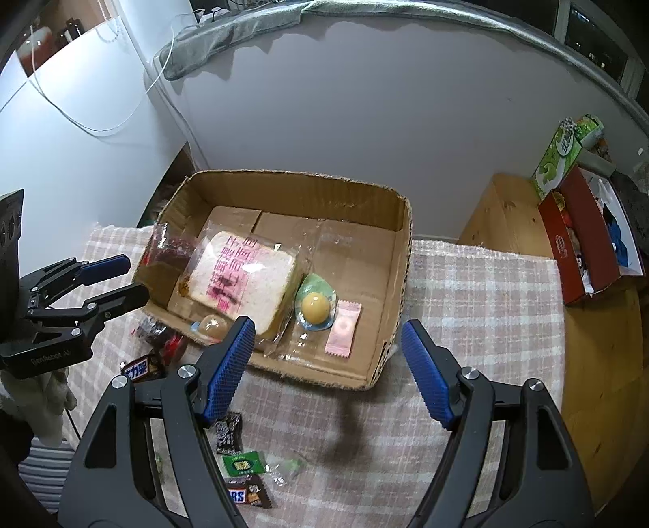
Which is at a greater distance from the camera, the surface at <347, 109> or the surface at <392, 321>?
The surface at <347, 109>.
How much distance separates the camera from the surface at <135, 285>? No need to be exact. Don't use digits.
Fourteen centimetres.
Which has the larger depth value, the surface at <286, 463> or the surface at <510, 247>?
The surface at <510, 247>.
How far does the surface at <486, 319> lie from the point of view of this shot? No need to be exact. Don't use digits.
Twenty-one centimetres.
How far is the surface at <371, 337> from where the picture was taken? No need to be exact. Don't use digits.
Twenty-one centimetres.
